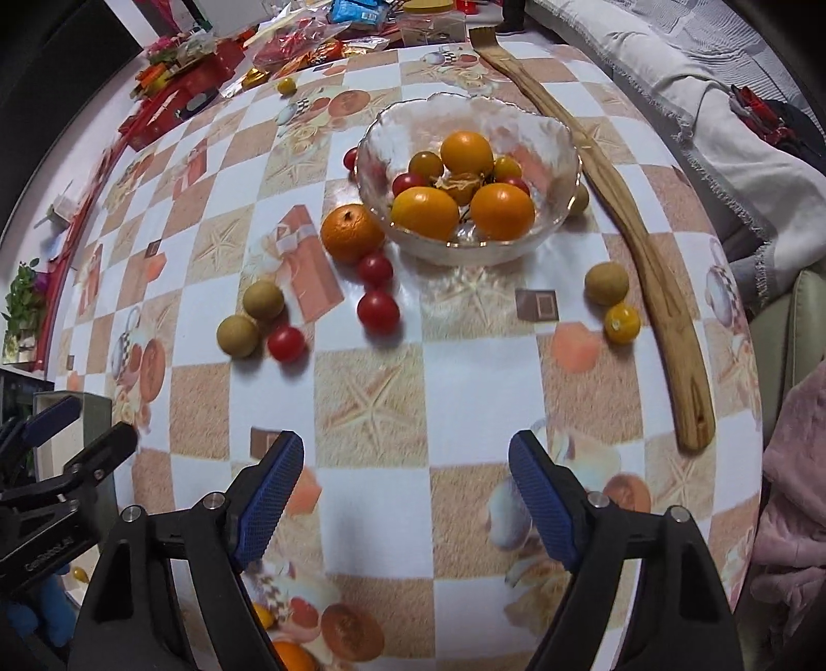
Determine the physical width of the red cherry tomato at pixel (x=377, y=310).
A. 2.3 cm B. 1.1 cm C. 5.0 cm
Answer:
A.
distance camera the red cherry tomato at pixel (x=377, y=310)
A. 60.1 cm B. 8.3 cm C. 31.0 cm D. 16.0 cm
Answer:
D.
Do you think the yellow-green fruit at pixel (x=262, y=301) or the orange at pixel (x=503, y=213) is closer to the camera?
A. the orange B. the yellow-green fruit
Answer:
A.
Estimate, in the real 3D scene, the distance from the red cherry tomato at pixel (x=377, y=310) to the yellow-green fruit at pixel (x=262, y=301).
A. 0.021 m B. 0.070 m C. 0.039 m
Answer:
B.
